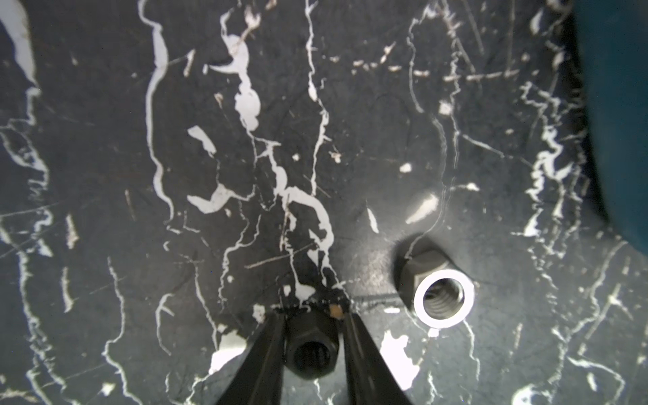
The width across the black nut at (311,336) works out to 20mm.
